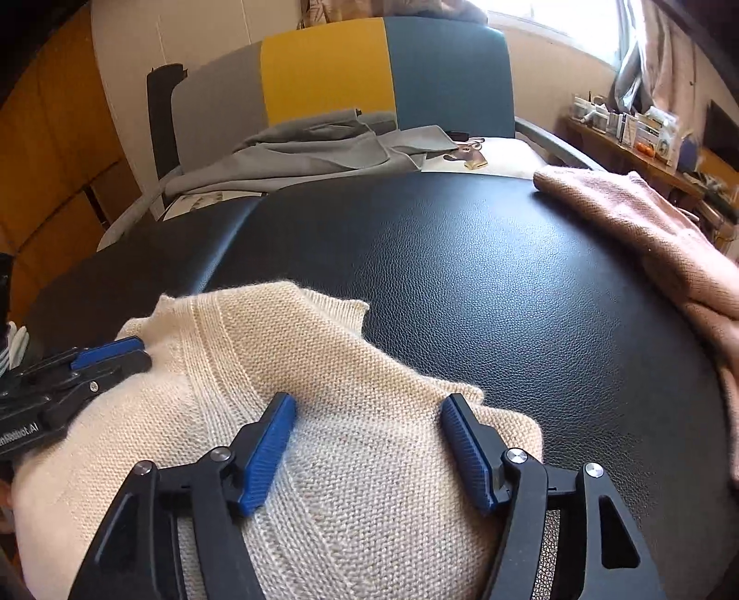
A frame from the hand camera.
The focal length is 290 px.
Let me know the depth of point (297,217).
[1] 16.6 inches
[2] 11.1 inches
2
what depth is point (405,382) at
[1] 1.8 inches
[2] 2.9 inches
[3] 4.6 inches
3
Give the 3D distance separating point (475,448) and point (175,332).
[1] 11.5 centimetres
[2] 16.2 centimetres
2
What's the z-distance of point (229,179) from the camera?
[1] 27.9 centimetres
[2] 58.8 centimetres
2
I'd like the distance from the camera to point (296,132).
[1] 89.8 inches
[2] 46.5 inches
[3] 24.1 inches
3
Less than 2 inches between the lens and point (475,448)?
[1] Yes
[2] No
2
